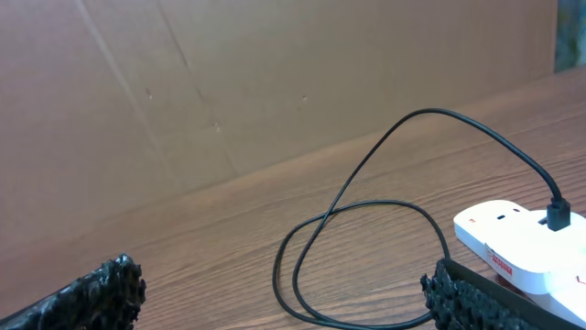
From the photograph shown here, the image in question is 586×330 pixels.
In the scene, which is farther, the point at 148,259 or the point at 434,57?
the point at 434,57

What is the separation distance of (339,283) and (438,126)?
368mm

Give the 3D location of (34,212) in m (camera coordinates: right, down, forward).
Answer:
(-0.617, 0.118, 0.708)

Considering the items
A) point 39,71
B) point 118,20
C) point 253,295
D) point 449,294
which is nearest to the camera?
point 449,294

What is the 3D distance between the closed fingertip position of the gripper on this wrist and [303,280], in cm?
25.9

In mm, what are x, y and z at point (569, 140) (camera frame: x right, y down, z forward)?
(362, -29, 381)

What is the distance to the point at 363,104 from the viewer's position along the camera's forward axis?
593 mm

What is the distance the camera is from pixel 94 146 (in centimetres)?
63.9

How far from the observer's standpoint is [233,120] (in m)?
0.611

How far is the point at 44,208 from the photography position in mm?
703

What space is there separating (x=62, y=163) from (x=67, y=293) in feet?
2.449

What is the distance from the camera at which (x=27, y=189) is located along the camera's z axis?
0.683 metres

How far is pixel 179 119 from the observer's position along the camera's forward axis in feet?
2.010

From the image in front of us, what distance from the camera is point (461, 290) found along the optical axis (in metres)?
0.080

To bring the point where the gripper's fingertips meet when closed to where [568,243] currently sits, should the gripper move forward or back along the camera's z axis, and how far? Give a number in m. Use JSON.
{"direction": "forward", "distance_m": 0.111}

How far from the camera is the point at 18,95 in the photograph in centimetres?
59.7

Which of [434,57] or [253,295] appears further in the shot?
[434,57]

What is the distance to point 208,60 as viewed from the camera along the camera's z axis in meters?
0.565

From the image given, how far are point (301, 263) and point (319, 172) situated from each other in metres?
0.215

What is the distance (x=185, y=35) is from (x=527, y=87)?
645 mm

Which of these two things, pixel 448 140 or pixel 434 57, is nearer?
pixel 448 140

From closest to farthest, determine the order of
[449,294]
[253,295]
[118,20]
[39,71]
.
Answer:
1. [449,294]
2. [253,295]
3. [118,20]
4. [39,71]

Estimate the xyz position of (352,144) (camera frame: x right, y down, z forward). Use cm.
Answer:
(12.4, -3.8, 59.1)

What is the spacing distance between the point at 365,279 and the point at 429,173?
0.656 feet

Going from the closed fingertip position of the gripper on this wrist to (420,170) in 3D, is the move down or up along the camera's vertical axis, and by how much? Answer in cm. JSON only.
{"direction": "up", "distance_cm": 2.5}

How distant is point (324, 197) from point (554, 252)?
288 mm

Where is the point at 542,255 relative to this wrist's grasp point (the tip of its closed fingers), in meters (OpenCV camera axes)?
(0.179, 0.030, 0.114)
